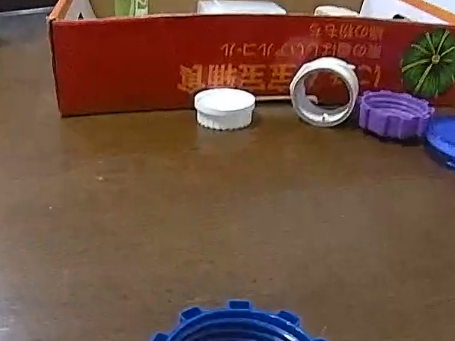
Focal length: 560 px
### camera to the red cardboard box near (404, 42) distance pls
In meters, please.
about 0.393 meters

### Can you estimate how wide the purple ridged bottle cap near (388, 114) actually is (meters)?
about 0.048 meters

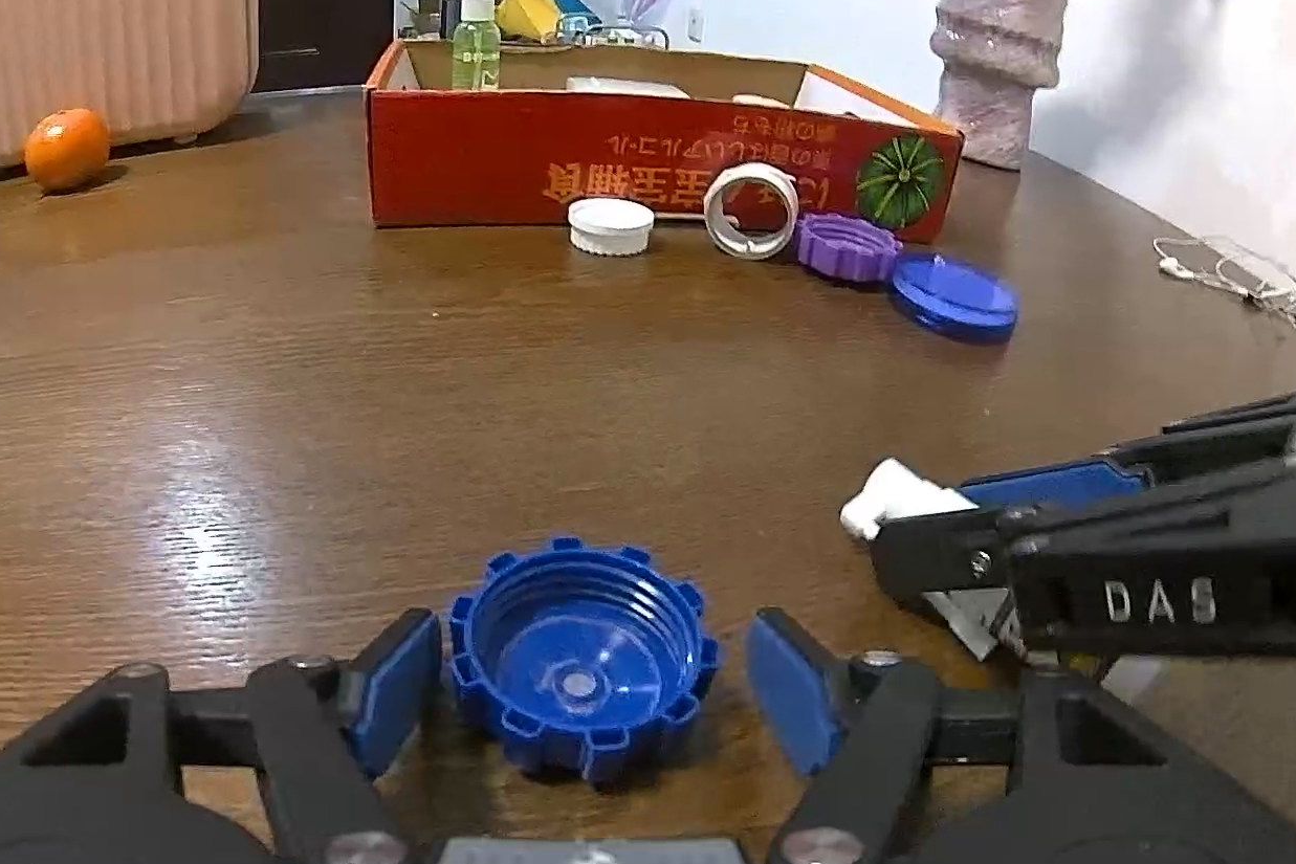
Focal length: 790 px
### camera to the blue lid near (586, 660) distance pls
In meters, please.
about 0.152 meters

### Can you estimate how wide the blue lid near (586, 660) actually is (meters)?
about 0.050 meters

